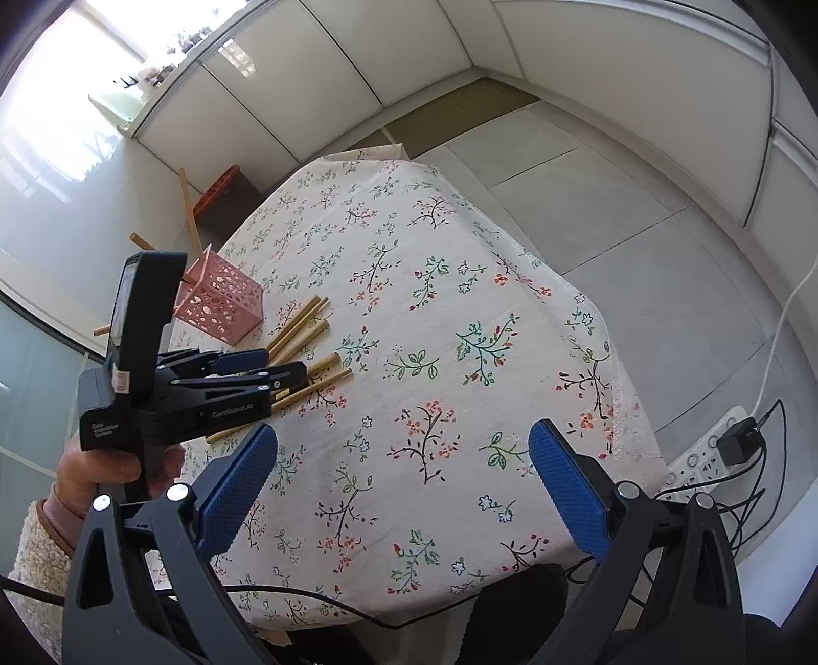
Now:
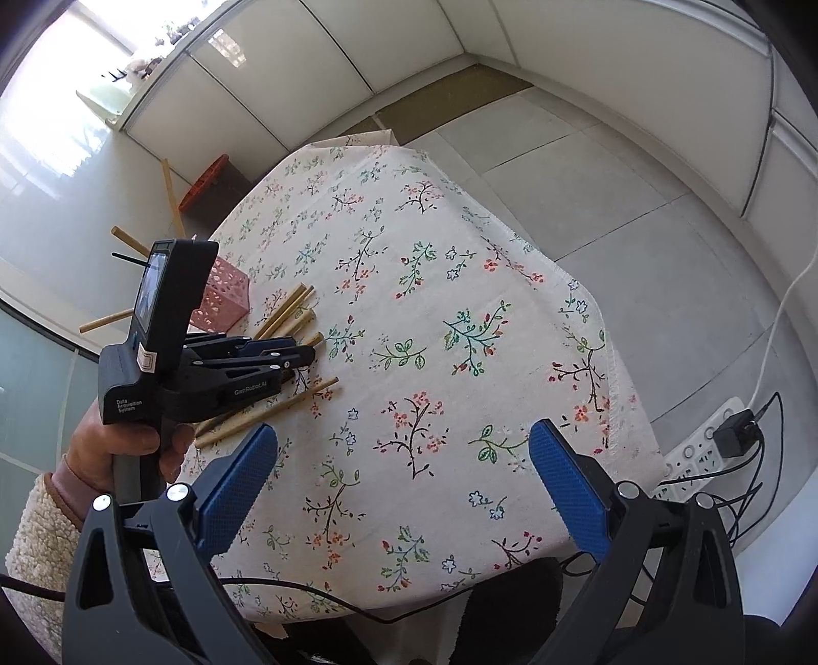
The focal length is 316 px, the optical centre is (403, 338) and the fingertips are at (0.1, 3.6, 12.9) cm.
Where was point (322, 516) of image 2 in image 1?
[334, 520]
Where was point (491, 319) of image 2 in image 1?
[501, 332]
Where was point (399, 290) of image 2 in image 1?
[412, 302]
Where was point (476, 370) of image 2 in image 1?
[487, 380]
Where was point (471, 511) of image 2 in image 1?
[481, 514]
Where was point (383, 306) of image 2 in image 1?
[396, 318]
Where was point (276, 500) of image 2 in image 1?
[287, 505]
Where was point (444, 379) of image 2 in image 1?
[455, 389]
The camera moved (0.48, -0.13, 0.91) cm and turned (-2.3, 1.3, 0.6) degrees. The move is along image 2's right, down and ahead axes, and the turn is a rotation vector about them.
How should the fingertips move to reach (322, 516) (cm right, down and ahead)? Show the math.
Match in image 1: (334, 520)
Lens distortion: too large to triangulate
Depth by eye ≈ 20.4 cm
Right of the camera ≈ -6.1 cm
Down from the camera ≈ 13.3 cm
From the fingertips = (right, down, depth) - fingertips = (-6.1, 13.3, 20.4) - (0.1, 3.6, 12.9) = (-6.2, 9.7, 7.5) cm
Between the fingers? no
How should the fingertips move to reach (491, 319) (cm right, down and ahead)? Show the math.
Match in image 1: (501, 332)
Lens distortion: small
With the camera's turn undone = (501, 332) rotated by (2.3, -1.3, -0.6) degrees = (493, 318)
Shift in x = 493 - 491 = 2 px, too small to triangulate
Depth by eye ≈ 20.2 cm
Right of the camera = (x - centre x) × depth / focal length = (491 - 403) × 20.2 / 316 = 5.6 cm
Down from the camera = (y - centre y) × depth / focal length = (319 - 338) × 20.2 / 316 = -1.2 cm
From the fingertips = (right, down, depth) - fingertips = (5.6, -1.2, 20.2) - (0.1, 3.6, 12.9) = (5.5, -4.8, 7.3) cm
Between the fingers? no
